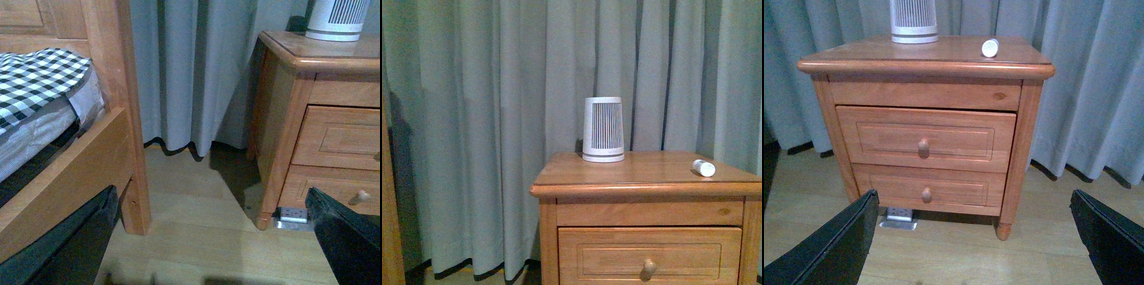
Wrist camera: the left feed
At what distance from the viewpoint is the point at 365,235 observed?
7.2 centimetres

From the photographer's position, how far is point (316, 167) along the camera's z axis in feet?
1.757

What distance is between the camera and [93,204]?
0.279 feet

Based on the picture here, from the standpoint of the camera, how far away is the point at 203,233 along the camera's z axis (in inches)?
26.94

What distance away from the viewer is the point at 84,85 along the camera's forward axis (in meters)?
0.375

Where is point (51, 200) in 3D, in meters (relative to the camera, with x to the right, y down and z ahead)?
(-0.155, 0.061, 0.265)

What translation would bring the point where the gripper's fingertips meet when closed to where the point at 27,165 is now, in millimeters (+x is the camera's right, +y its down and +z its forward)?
(-202, 3, 178)

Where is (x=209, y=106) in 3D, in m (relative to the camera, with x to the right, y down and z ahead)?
(0.070, -0.143, 0.850)

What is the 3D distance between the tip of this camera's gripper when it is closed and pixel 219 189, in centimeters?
74.6

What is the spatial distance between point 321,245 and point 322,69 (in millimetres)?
408

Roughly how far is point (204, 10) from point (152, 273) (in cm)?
74.6

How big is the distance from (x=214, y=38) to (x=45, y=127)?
1.918ft

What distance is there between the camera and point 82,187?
12.62 inches

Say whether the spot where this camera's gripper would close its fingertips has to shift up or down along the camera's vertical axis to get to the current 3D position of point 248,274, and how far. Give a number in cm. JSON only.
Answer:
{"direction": "down", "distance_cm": 29.8}

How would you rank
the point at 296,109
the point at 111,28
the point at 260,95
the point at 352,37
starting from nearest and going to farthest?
the point at 111,28, the point at 296,109, the point at 352,37, the point at 260,95

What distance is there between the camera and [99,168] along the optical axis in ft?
1.207

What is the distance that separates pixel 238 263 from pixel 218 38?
64.6cm

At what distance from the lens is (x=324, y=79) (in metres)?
0.433

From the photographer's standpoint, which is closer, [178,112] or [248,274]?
[248,274]

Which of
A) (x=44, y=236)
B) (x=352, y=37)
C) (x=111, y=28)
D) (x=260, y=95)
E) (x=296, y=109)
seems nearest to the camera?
(x=44, y=236)

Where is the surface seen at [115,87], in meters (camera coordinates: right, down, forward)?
(-0.133, -0.105, 0.426)

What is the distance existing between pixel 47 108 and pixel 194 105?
2.102ft

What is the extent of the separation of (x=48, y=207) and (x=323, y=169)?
0.539m

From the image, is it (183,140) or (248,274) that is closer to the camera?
(248,274)

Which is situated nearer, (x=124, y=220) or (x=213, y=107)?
(x=124, y=220)

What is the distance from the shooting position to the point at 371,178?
533 mm

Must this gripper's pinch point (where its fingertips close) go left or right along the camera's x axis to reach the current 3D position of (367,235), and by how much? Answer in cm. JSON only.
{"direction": "right", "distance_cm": 4.5}
